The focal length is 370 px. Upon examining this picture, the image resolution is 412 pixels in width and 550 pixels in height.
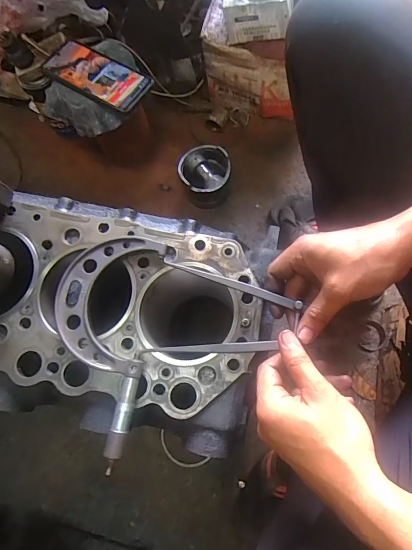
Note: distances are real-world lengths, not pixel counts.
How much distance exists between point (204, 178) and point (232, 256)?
34.7 centimetres

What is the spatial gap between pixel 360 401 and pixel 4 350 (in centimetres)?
54.1

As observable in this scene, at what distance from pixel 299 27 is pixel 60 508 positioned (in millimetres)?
739

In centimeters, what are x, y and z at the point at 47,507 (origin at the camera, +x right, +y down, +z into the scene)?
(-25.2, 37.2, 61.7)

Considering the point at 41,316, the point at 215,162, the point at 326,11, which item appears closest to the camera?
the point at 326,11

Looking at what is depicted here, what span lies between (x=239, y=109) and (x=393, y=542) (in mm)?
749

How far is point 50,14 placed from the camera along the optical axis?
2.469 ft

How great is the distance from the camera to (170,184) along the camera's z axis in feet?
2.44

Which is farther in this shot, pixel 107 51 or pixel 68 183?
pixel 68 183

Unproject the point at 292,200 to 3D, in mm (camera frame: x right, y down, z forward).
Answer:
(170, -146, 698)

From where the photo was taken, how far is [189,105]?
2.522 feet

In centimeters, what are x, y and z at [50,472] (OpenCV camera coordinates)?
(-25.5, 32.7, 63.7)

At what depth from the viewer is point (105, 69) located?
1.885ft

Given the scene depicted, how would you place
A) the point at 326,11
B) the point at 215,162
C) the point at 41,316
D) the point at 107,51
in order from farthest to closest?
the point at 215,162 > the point at 107,51 > the point at 41,316 > the point at 326,11

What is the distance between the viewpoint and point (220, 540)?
585 mm

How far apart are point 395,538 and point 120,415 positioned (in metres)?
0.23

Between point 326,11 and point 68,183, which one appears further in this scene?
point 68,183

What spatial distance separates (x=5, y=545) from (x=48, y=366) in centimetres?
38.5

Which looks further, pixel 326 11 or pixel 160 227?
pixel 160 227

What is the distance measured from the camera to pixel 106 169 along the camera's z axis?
0.77 meters

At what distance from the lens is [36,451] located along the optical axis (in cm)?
65.0

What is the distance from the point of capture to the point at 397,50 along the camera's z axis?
31.8 cm

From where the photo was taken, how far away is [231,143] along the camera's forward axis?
0.75 m
